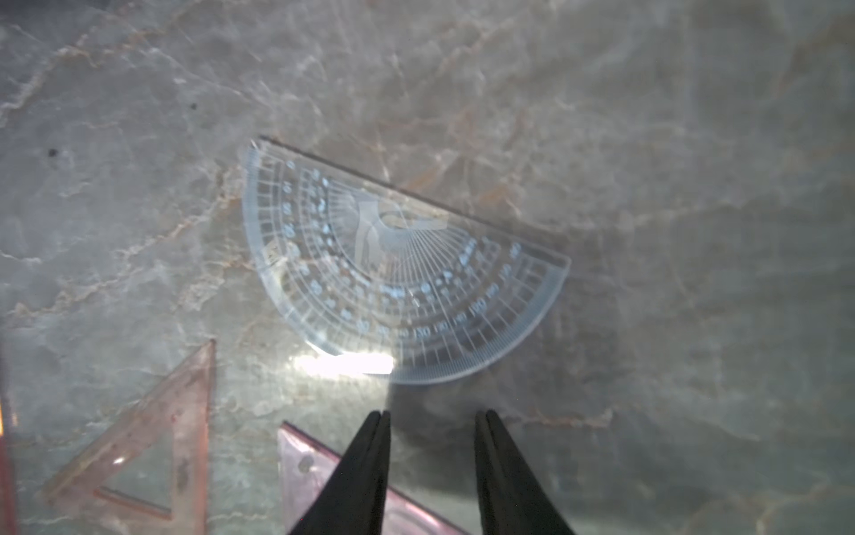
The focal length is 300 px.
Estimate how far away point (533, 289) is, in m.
0.092
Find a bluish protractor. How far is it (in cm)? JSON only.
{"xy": [387, 275], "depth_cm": 9.9}
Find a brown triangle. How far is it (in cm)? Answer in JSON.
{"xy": [173, 407], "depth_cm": 11.7}
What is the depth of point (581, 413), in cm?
9.4
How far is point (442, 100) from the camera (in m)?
0.091
